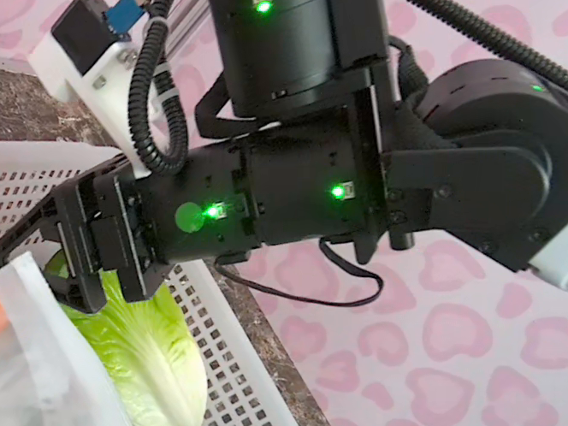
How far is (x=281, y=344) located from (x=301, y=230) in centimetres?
51.4

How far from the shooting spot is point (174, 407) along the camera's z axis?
0.419m

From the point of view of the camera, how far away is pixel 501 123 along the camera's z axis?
26.7cm

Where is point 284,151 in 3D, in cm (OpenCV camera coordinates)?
(-0.3, -2.6, 29.0)

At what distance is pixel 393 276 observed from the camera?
2.654 feet

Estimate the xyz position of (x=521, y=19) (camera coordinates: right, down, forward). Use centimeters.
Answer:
(22.6, -18.2, 75.3)

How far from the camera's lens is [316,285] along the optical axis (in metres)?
0.842

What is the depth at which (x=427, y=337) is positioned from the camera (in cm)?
80.1

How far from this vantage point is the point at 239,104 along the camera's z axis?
283 mm

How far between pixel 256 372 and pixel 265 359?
260mm

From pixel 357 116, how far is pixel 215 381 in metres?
0.280

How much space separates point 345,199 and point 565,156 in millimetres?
76

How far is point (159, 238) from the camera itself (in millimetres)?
301

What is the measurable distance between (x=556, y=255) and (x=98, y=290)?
0.650ft

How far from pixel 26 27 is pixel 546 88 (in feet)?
1.892

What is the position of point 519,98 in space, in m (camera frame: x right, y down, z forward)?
(0.081, -0.037, 0.265)

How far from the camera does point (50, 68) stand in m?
0.293

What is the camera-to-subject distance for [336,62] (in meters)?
0.275
